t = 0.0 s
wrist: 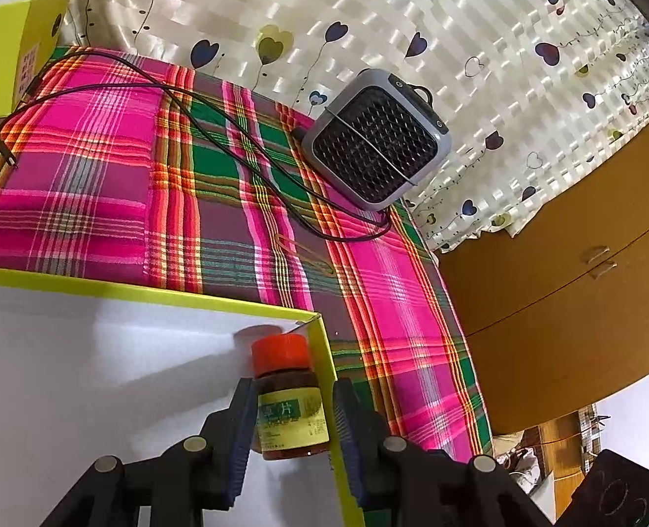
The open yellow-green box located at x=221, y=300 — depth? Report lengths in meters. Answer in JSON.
{"result_m": 0.120}
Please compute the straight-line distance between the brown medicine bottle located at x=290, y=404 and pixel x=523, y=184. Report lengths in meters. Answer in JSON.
{"result_m": 0.943}
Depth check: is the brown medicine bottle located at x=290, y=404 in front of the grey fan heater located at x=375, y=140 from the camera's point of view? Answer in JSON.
{"result": true}
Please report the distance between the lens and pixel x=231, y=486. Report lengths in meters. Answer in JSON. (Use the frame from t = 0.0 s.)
{"result_m": 0.059}
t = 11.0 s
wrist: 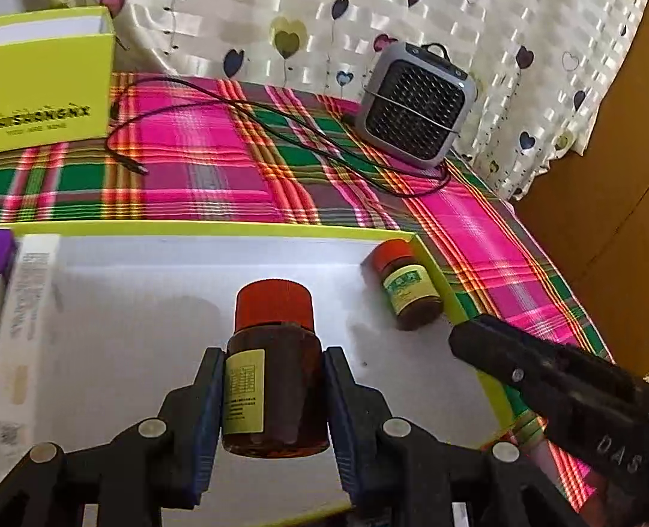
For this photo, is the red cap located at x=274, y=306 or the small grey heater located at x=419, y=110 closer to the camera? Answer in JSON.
{"result": "red cap"}
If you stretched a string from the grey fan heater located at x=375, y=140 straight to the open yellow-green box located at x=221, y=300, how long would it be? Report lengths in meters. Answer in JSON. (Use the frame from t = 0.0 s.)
{"result_m": 0.227}
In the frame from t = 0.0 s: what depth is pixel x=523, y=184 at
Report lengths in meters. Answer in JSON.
{"result_m": 0.751}
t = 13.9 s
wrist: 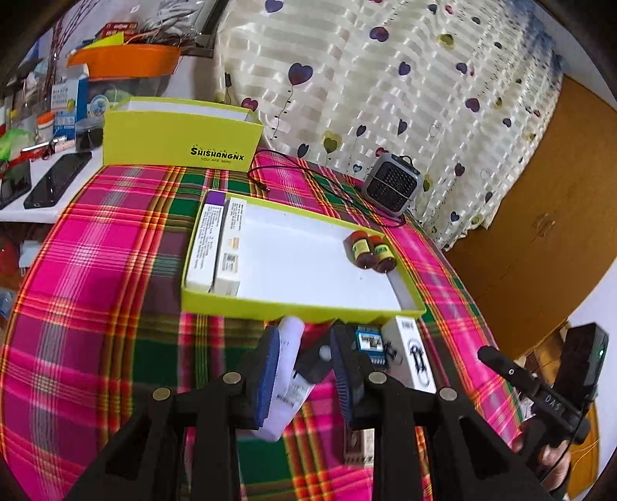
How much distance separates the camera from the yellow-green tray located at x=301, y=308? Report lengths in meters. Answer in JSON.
{"result_m": 0.207}
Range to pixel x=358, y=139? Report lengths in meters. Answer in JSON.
{"result_m": 0.680}
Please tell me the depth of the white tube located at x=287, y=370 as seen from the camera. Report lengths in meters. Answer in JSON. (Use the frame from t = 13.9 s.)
{"result_m": 0.170}
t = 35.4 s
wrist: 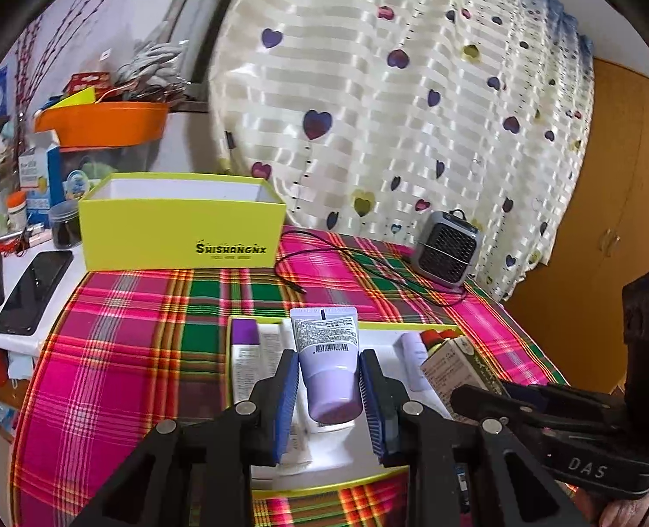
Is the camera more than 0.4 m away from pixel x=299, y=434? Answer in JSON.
{"result": false}
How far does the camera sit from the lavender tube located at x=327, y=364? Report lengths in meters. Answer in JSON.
{"result_m": 0.108}
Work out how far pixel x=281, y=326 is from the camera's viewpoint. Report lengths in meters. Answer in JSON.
{"result_m": 0.220}
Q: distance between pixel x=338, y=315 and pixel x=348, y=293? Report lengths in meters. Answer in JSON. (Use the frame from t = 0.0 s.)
{"result_m": 0.027}
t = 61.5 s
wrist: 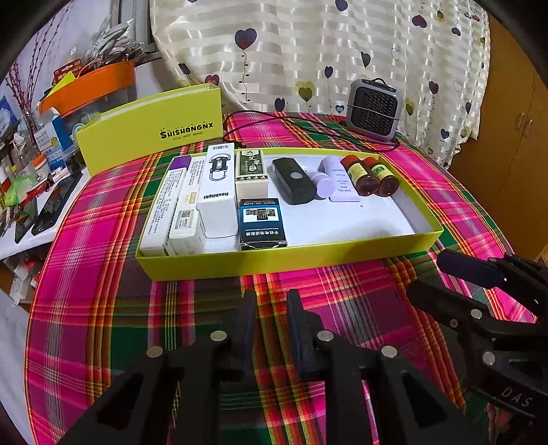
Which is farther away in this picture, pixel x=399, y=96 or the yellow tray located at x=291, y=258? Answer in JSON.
{"result": "pixel x=399, y=96"}
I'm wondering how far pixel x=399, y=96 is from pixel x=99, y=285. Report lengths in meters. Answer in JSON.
{"result_m": 0.579}
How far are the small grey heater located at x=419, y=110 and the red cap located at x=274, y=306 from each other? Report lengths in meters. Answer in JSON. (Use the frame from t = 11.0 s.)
{"result_m": 0.347}
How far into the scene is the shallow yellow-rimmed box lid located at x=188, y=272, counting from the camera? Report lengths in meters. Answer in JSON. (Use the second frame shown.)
{"result_m": 0.202}
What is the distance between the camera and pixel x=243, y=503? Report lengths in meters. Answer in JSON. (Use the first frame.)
{"result_m": 0.102}
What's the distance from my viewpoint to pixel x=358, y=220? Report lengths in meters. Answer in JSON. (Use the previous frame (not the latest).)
{"result_m": 0.727}
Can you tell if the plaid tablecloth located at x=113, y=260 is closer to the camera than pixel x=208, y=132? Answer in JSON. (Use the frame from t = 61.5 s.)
{"result": true}
